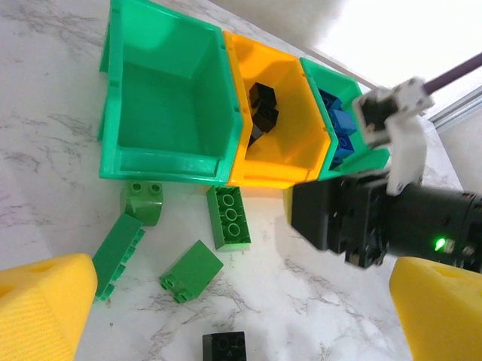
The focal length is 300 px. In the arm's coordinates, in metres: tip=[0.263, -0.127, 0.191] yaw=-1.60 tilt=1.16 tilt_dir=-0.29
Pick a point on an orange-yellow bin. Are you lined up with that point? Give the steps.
Orange-yellow bin: pixel (287, 157)
Going straight down, the gripper lands at: (122, 324)
Error right in the picture ~ 0.166 m
Error up in the picture ~ 0.216 m
Picture right, in the arm's axes = (cos(yaw), sin(yaw)) = (cos(-1.60), sin(-1.60)) = (-0.029, -1.000)
Picture up, in the arm's axes = (-sin(yaw), cos(yaw)) = (1.000, -0.029)
Move = error right * picture right + error up * picture up = 0.166 * (-0.029, -1.000) + 0.216 * (1.000, -0.029) = (0.211, -0.172) m
Goal = tip + move = (0.263, -0.127) + (0.211, -0.172) = (0.474, -0.299) m
Length of the move = sqrt(0.211**2 + (-0.172)**2) = 0.272 m
Lined up (within 0.02 m)? 0.272 >= 0.02, so no
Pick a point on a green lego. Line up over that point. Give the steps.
Green lego: pixel (186, 278)
Going straight down, the gripper lands at: (122, 324)
Error right in the picture ~ 0.036 m
Error up in the picture ~ 0.034 m
Picture right, in the arm's axes = (cos(yaw), sin(yaw)) = (cos(-1.60), sin(-1.60)) = (-0.029, -1.000)
Picture up, in the arm's axes = (-sin(yaw), cos(yaw)) = (1.000, -0.029)
Move = error right * picture right + error up * picture up = 0.036 * (-0.029, -1.000) + 0.034 * (1.000, -0.029) = (0.033, -0.037) m
Goal = tip + move = (0.263, -0.127) + (0.033, -0.037) = (0.296, -0.164) m
Length of the move = sqrt(0.033**2 + (-0.037)**2) = 0.050 m
Lined up before the move (within 0.02 m)? 0.050 >= 0.02, so no
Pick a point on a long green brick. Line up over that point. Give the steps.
Long green brick: pixel (116, 250)
Going straight down, the gripper lands at: (122, 324)
Error right in the picture ~ -0.021 m
Error up in the picture ~ 0.046 m
Picture right, in the arm's axes = (cos(yaw), sin(yaw)) = (cos(-1.60), sin(-1.60)) = (-0.029, -1.000)
Picture up, in the arm's axes = (-sin(yaw), cos(yaw)) = (1.000, -0.029)
Move = error right * picture right + error up * picture up = -0.021 * (-0.029, -1.000) + 0.046 * (1.000, -0.029) = (0.047, 0.020) m
Goal = tip + move = (0.263, -0.127) + (0.047, 0.020) = (0.310, -0.107) m
Length of the move = sqrt(0.047**2 + 0.020**2) = 0.051 m
Lined up before the move (within 0.02 m)? 0.051 >= 0.02, so no
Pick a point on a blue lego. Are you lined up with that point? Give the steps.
Blue lego: pixel (343, 123)
Going straight down, the gripper lands at: (122, 324)
Error right in the picture ~ 0.224 m
Error up in the picture ~ 0.263 m
Picture right, in the arm's axes = (cos(yaw), sin(yaw)) = (cos(-1.60), sin(-1.60)) = (-0.029, -1.000)
Picture up, in the arm's axes = (-sin(yaw), cos(yaw)) = (1.000, -0.029)
Move = error right * picture right + error up * picture up = 0.224 * (-0.029, -1.000) + 0.263 * (1.000, -0.029) = (0.257, -0.232) m
Goal = tip + move = (0.263, -0.127) + (0.257, -0.232) = (0.520, -0.359) m
Length of the move = sqrt(0.257**2 + (-0.232)**2) = 0.346 m
Lined up (within 0.02 m)? 0.346 >= 0.02, so no
